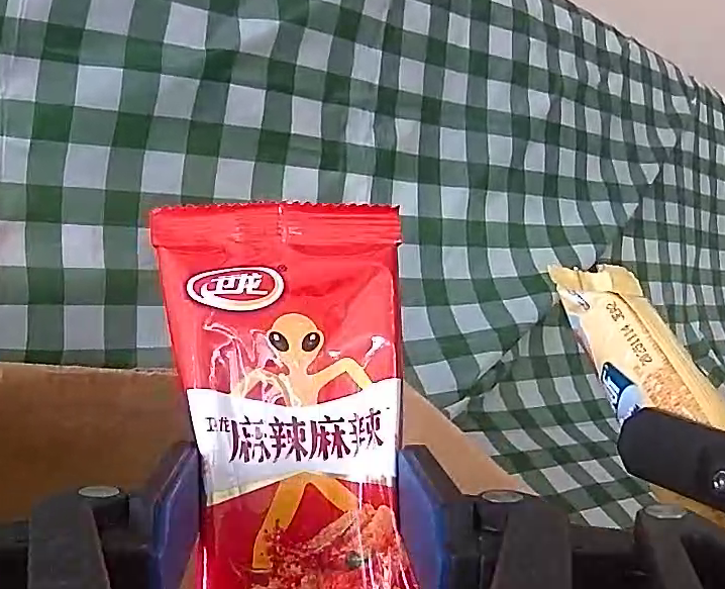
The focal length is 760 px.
Depth to the spot at pixel (384, 505), please. I need it in centimetres.
=> Around 15.5 cm
What's the additional depth of the spot at pixel (533, 96) compared with the spot at pixel (63, 244), in centimetres?
=> Around 29.1 cm
Which lies at the greater depth: the spot at pixel (27, 32) or the spot at pixel (334, 368)?
=> The spot at pixel (27, 32)
distance camera the spot at pixel (7, 223)
I need it in centimetres.
=> Around 47.0 cm
Report the depth value at the spot at pixel (115, 349). I need it in centimetres.
=> Around 52.6 cm
Distance, the spot at pixel (384, 505) to the spot at pixel (533, 96), in centimetres?
=> Around 71.2 cm
